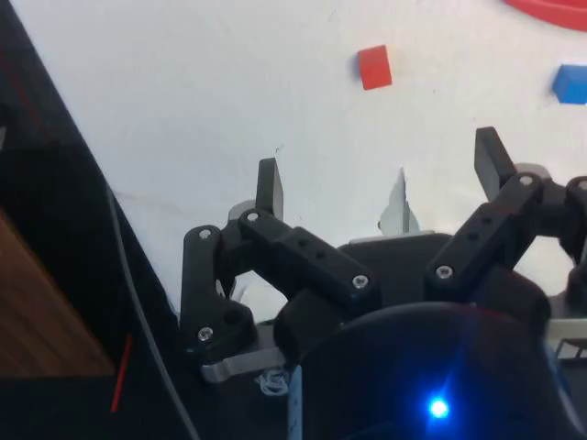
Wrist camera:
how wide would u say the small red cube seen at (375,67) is It's about 2.9 centimetres across.
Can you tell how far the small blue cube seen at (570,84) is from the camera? It's roughly 57.1 centimetres from the lens.
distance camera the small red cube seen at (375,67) 55.6 centimetres, roughly.
